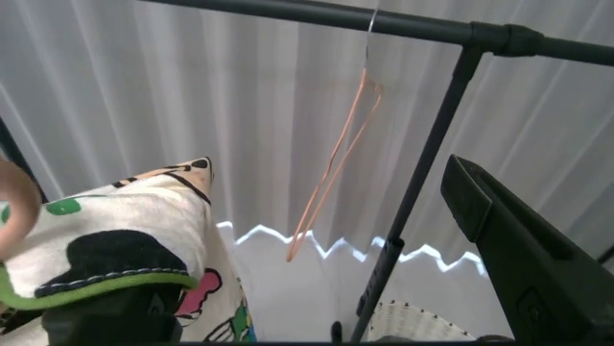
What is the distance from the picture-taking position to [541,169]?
4.060 ft

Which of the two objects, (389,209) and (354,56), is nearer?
(354,56)

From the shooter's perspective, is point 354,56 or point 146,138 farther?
point 146,138

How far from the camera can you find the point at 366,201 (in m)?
1.32

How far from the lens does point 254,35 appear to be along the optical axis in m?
0.95

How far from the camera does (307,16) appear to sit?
365 millimetres

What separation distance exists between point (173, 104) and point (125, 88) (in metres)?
0.17

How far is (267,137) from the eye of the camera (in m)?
1.18

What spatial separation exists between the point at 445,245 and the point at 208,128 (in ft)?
4.02

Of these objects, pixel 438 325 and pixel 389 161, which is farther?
pixel 389 161

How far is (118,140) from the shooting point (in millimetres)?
1223

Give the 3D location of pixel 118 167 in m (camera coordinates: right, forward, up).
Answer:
(-0.789, 1.320, 0.025)

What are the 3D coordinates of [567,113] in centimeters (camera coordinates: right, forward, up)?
(94.4, 109.3, 21.3)

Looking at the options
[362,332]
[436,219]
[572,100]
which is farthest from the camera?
[436,219]

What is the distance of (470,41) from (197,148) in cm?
107.2

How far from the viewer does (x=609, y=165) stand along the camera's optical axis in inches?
48.20

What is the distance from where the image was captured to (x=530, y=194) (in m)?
1.31

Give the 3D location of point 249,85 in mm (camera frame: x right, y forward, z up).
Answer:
(-181, 1052, 299)

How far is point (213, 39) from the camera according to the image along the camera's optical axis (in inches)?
38.11

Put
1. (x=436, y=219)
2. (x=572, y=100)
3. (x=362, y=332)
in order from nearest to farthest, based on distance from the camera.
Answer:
(x=362, y=332) → (x=572, y=100) → (x=436, y=219)

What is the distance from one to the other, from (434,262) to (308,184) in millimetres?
760

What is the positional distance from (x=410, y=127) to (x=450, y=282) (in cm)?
81.8

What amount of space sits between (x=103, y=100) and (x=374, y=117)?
97.7cm
